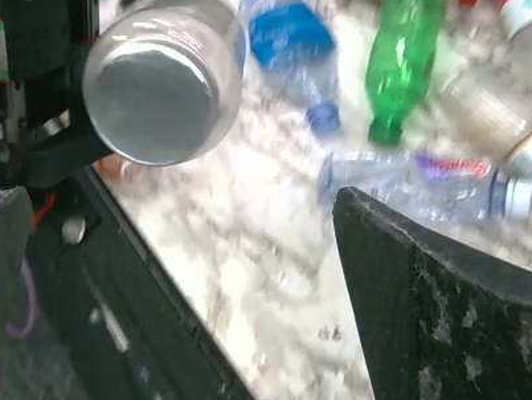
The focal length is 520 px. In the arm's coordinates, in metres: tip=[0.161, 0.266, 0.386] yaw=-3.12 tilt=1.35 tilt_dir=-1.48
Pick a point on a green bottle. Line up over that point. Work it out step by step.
Green bottle: at (412, 12)
Going straight down, the gripper lands at: (335, 330)
Error right in the picture ≈ 0.115 m
Error up in the picture ≈ 0.272 m
Picture right, in the arm's axes = (cos(yaw), sin(yaw)) = (cos(-3.12), sin(-3.12)) = (-1.000, -0.022)
Picture up, in the arm's axes = (-sin(yaw), cos(yaw)) = (0.022, -1.000)
Move = error right × picture right + error up × picture up = 0.115 × (-1.000, -0.022) + 0.272 × (0.022, -1.000) = (-0.109, -0.275) m
New position = tip + move = (0.161, 0.266) + (-0.109, -0.275) = (0.052, -0.009) m
Length of the move = √((-0.109)² + (-0.275)²) = 0.296 m
Lined up before moving (within 0.02 m)? 0.296 ≥ 0.02, so no
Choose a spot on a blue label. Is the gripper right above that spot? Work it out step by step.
Blue label: at (289, 35)
Going straight down, the gripper lands at: (335, 330)
Error right in the picture ≈ -0.006 m
Error up in the picture ≈ 0.292 m
Picture right, in the arm's axes = (cos(yaw), sin(yaw)) = (cos(-3.12), sin(-3.12)) = (-1.000, -0.022)
Picture up, in the arm's axes = (-sin(yaw), cos(yaw)) = (0.022, -1.000)
Move = error right × picture right + error up × picture up = -0.006 × (-1.000, -0.022) + 0.292 × (0.022, -1.000) = (0.012, -0.292) m
New position = tip + move = (0.161, 0.266) + (0.012, -0.292) = (0.173, -0.026) m
Length of the move = √(0.012² + (-0.292)²) = 0.292 m
Lined up (within 0.02 m)? 0.292 ≥ 0.02, so no
